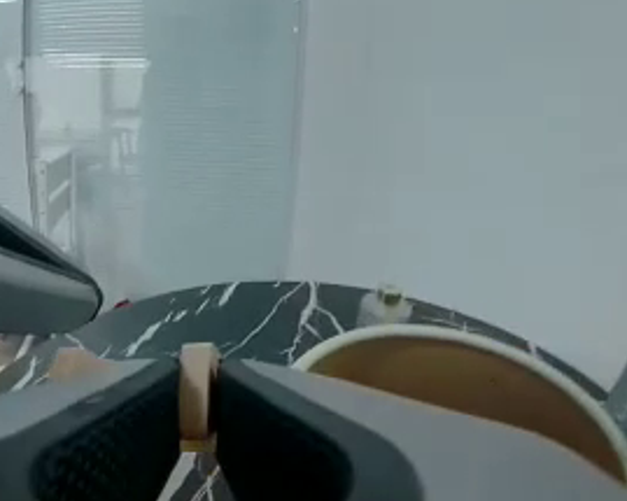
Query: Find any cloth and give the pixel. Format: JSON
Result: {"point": null}
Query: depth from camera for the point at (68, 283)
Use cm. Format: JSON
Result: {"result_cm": 13.4}
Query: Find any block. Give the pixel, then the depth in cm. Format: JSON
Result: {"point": [199, 394], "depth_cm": 10.4}
